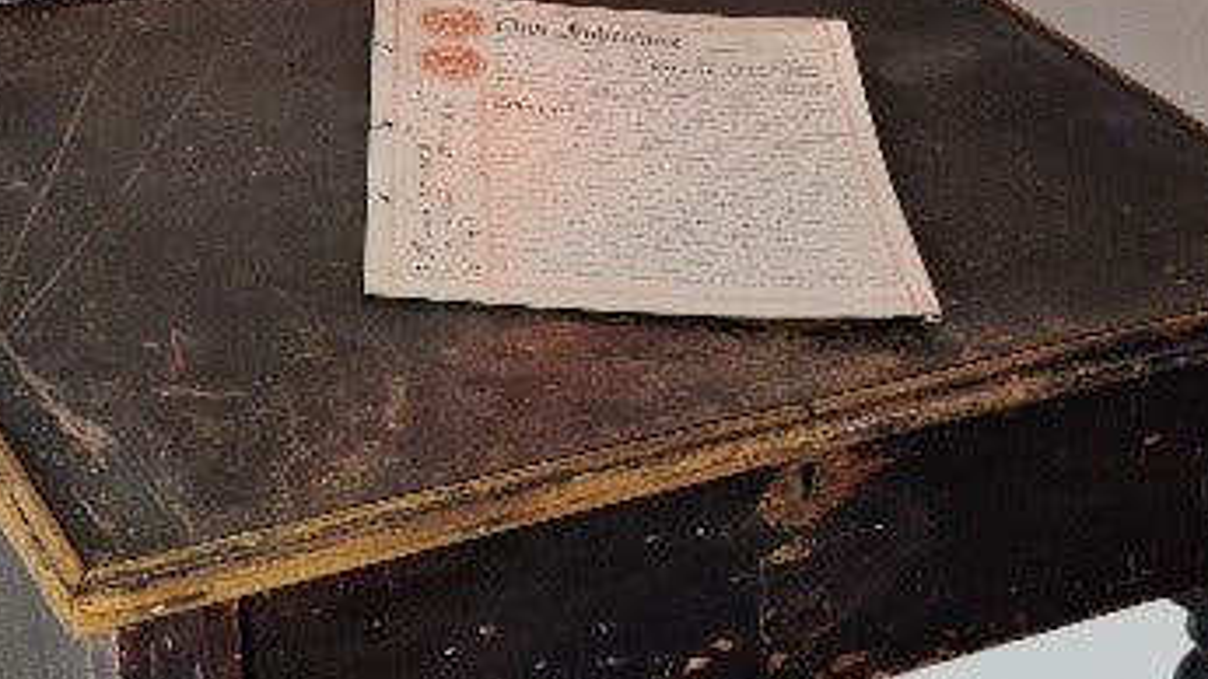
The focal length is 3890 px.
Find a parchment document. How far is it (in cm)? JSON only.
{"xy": [625, 162], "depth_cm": 166.9}
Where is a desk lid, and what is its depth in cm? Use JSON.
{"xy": [376, 421], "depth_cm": 149.3}
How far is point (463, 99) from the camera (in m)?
1.725
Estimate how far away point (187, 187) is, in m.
1.650
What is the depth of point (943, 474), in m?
1.598
